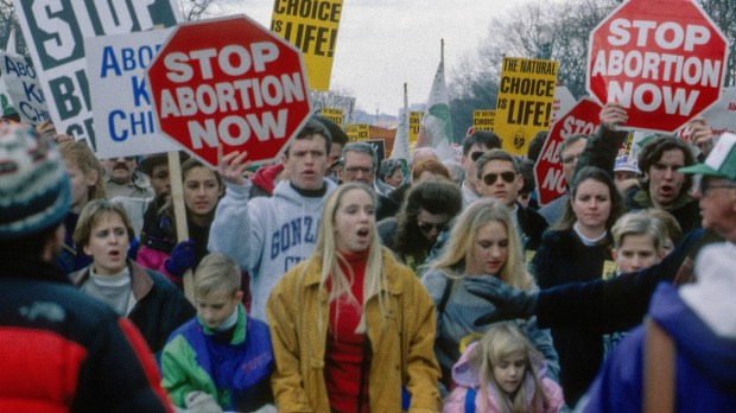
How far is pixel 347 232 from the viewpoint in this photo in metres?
5.40

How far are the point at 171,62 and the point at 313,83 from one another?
475 cm

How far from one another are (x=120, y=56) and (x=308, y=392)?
2.89 m

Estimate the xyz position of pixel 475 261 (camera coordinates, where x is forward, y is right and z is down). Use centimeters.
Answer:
(579, 50, 25)

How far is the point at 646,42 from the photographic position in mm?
7414

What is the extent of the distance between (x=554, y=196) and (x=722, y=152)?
271 inches

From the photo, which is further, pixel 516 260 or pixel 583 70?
pixel 583 70

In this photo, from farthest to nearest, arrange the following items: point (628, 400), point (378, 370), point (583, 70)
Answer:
point (583, 70) → point (378, 370) → point (628, 400)

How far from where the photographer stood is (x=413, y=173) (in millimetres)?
9078

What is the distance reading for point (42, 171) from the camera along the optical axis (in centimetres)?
263

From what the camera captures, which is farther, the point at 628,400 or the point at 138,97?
the point at 138,97

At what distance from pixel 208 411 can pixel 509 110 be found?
310 inches

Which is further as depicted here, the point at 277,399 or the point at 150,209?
the point at 150,209

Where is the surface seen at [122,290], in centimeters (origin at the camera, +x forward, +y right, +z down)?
(597, -117, 40)

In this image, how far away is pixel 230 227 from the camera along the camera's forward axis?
19.2 ft

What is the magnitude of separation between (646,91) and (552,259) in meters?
1.27

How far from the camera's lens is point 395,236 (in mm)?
6891

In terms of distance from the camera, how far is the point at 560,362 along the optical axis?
621 centimetres

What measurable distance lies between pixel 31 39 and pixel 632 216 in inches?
167

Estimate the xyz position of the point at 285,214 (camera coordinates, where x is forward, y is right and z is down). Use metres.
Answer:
(6.29, -0.41, 0.04)

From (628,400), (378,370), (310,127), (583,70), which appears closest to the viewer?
(628,400)

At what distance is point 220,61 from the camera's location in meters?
6.47

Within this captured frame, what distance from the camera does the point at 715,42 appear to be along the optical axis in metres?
7.33
